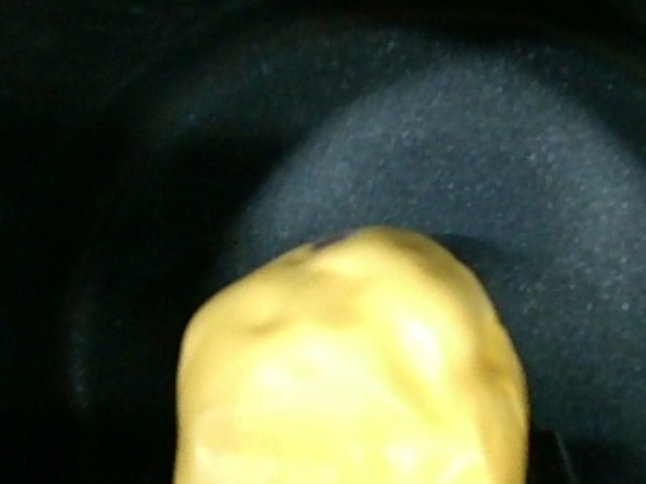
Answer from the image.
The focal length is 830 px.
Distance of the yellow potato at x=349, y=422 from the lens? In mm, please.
122 millimeters
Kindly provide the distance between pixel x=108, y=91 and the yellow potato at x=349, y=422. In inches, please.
2.9 inches
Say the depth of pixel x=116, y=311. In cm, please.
18.0 centimeters
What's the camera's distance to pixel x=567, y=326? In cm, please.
16.3 centimeters
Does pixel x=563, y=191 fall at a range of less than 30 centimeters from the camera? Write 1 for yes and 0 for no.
1
